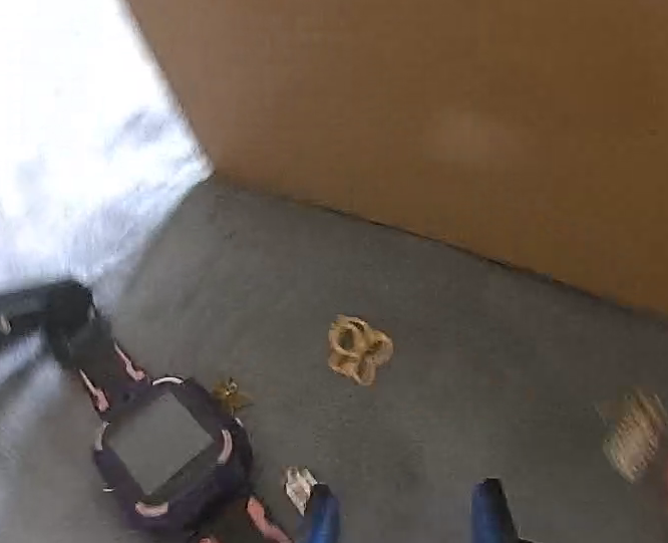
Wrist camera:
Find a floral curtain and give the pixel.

I can't tell, because I don't see any floral curtain.

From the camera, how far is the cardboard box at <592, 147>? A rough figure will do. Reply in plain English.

The cardboard box at <592, 147> has a depth from the camera of 12 centimeters.

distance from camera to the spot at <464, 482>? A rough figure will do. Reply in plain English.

The spot at <464, 482> lies at roughly 14 centimeters from the camera.

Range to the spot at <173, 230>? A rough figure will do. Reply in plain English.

The photo places the spot at <173, 230> at a depth of 23 centimeters.

